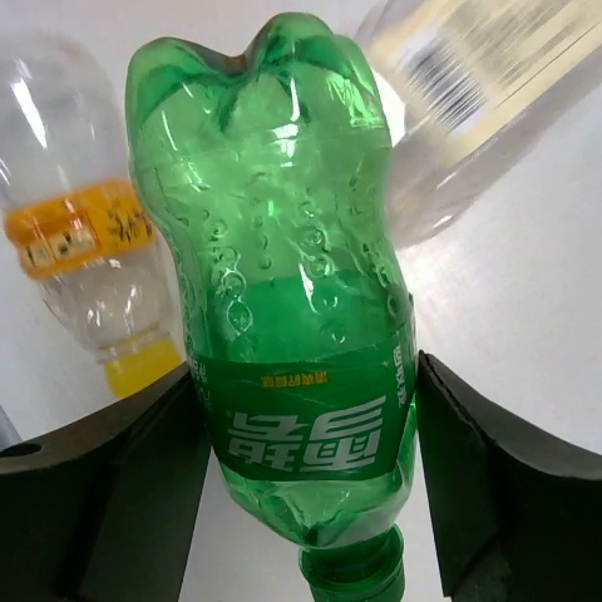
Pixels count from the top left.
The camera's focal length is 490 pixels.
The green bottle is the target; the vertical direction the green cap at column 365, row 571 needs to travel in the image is up.
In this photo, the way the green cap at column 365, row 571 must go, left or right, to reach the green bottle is left.
